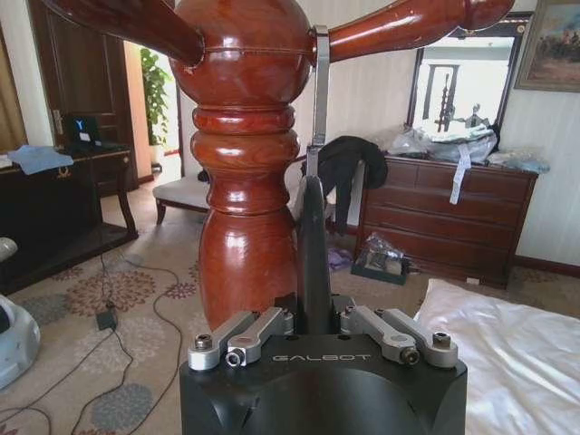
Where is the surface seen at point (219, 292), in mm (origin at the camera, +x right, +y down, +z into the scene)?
(-52, 50, 257)

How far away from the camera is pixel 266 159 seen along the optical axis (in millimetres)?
221

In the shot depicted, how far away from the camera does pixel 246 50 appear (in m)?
0.191

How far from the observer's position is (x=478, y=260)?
2697 millimetres

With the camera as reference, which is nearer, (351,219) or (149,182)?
(351,219)

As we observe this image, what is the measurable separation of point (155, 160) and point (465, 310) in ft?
16.536

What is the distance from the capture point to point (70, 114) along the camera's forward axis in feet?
8.853

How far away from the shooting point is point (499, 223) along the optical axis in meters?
2.572

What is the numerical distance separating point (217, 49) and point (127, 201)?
10.585 ft

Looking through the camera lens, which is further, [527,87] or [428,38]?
[527,87]

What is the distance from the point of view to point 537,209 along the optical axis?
113.16 inches

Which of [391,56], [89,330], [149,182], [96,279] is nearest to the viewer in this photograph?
[89,330]

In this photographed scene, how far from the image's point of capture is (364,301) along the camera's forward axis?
2.377m

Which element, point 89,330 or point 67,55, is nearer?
point 89,330

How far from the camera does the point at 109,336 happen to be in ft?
6.458

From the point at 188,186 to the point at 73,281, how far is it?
1.361 metres

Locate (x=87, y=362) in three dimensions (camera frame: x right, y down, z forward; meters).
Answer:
(-1.023, 0.706, 1.775)

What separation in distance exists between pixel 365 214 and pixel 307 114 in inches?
42.60

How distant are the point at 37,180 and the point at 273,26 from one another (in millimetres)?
2688

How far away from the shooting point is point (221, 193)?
9.36 inches

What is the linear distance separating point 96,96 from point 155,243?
2030mm

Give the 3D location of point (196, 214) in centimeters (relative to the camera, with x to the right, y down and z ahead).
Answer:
(-101.6, -8.5, 381.0)

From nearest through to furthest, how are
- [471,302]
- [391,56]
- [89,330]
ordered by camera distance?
1. [471,302]
2. [89,330]
3. [391,56]
